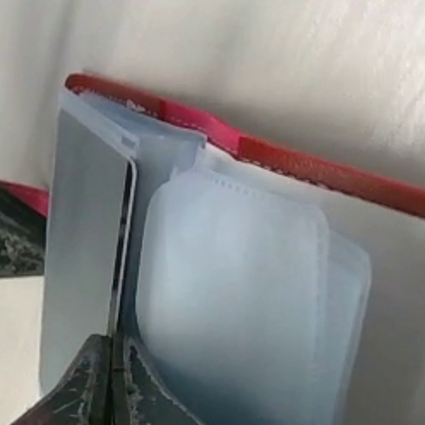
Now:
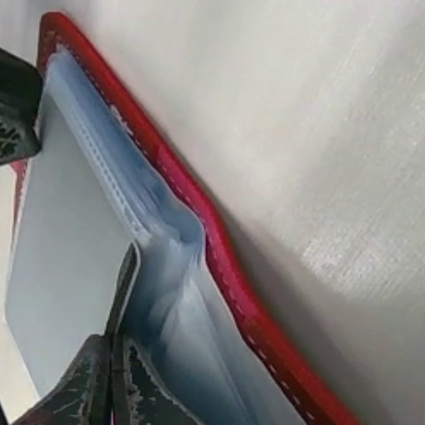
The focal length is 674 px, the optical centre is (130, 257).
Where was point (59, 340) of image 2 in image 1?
hidden
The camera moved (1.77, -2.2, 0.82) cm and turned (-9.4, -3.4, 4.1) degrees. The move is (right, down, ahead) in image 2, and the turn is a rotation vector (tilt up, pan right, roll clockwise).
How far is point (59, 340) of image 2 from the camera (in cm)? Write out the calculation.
Match in image 1: hidden, so can't triangulate
Estimated depth ≈ 19.0 cm
